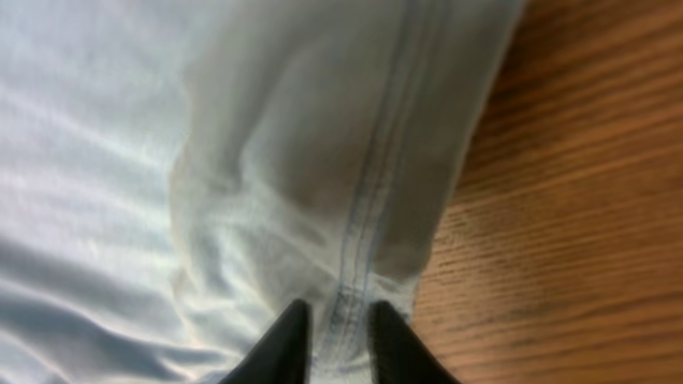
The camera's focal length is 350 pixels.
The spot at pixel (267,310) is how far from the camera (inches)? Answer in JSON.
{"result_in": 5.0}

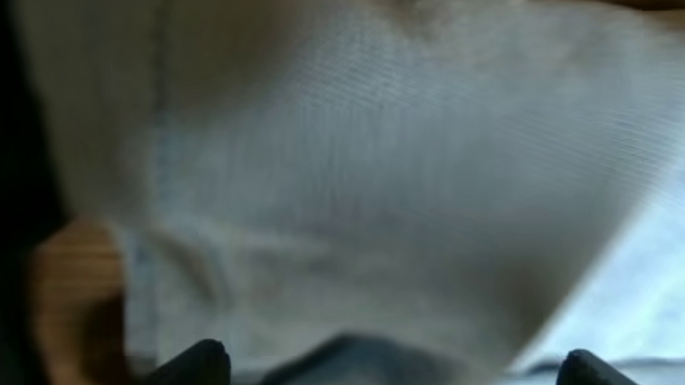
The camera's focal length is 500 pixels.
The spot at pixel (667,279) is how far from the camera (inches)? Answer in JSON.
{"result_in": 4.8}

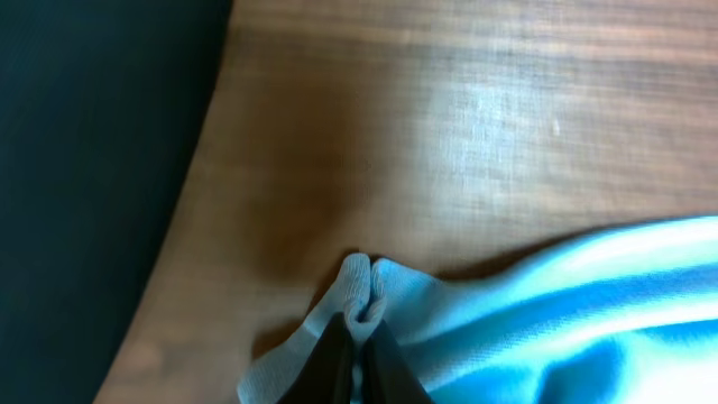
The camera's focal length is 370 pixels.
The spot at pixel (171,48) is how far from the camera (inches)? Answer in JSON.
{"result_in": 3.3}

